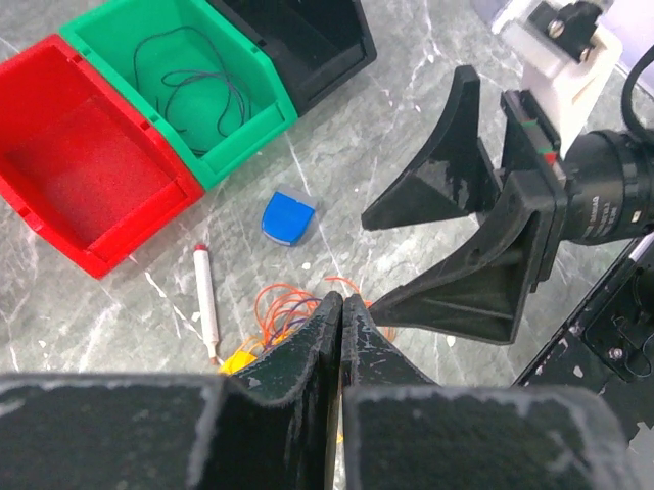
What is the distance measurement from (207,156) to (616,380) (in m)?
0.459

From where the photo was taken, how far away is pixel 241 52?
425 mm

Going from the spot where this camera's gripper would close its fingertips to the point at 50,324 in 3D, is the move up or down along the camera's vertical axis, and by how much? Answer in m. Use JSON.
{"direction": "down", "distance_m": 0.052}

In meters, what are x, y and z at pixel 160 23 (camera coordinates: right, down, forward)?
(-0.168, -0.226, 0.463)

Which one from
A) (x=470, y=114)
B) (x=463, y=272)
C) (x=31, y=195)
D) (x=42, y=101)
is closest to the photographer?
(x=463, y=272)

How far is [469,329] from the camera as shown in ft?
0.766

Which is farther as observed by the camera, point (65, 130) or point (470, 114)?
point (65, 130)

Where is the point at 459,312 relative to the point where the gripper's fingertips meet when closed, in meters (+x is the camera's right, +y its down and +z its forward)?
(0.065, 0.018, 0.083)

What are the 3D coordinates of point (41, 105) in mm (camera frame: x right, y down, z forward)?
(-268, -132, 437)

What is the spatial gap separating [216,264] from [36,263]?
15.9 centimetres

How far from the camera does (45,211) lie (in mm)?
394

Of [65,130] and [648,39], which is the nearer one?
[65,130]

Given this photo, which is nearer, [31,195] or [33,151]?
[31,195]

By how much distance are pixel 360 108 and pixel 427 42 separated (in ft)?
0.441

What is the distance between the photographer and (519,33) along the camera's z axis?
0.166 m

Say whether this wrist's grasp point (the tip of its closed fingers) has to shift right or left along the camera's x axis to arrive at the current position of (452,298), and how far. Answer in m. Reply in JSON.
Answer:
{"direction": "right", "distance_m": 0.059}

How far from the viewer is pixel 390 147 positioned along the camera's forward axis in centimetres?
48.6

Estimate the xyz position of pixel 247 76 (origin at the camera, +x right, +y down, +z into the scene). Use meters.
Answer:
(-0.078, -0.170, 0.450)

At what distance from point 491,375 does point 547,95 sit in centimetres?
31.1

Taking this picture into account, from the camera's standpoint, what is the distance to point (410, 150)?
487 mm

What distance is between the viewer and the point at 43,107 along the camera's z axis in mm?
439

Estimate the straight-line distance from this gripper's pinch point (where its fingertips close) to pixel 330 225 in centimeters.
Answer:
30.7

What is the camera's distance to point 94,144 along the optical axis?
18.04 inches

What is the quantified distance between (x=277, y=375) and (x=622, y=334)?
47.1 centimetres

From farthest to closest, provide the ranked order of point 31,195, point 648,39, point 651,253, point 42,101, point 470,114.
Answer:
point 648,39, point 651,253, point 42,101, point 31,195, point 470,114

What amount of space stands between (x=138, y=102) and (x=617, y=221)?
372mm

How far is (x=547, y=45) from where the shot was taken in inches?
6.61
